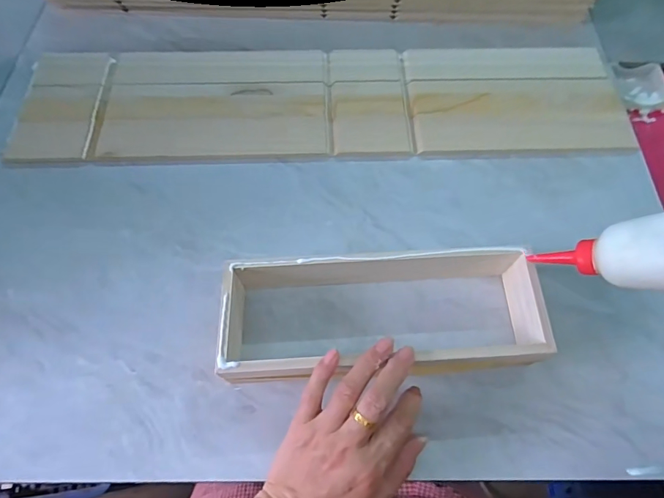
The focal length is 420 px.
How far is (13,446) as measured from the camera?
0.372 m

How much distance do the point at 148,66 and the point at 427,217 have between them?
41.6cm

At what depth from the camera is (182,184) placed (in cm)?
48.2

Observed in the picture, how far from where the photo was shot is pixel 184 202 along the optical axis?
0.473 m

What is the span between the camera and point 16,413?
38.1 cm

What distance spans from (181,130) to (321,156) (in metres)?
0.172

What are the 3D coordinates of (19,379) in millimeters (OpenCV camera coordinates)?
(-283, 118, 394)

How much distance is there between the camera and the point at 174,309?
1.386 feet

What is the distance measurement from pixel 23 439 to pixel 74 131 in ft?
1.091

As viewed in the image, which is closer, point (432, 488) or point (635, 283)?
point (635, 283)

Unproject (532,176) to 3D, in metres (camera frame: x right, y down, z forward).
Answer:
(0.234, -0.085, 0.475)

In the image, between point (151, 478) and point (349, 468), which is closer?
point (349, 468)

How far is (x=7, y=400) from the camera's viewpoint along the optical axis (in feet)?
1.267

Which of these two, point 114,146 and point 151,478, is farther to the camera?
point 114,146

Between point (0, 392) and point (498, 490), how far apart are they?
0.940 m

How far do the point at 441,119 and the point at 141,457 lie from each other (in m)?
0.479

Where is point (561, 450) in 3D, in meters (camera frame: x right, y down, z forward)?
(0.202, 0.176, 0.357)

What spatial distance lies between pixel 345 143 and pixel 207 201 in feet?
0.572

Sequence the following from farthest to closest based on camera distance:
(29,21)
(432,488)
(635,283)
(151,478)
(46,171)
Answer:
1. (29,21)
2. (46,171)
3. (432,488)
4. (151,478)
5. (635,283)

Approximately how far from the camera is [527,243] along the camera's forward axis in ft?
1.393

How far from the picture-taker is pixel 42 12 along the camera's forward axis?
1.956ft

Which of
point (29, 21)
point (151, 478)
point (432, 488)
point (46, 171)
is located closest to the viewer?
point (151, 478)

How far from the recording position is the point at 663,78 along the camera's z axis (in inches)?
21.91
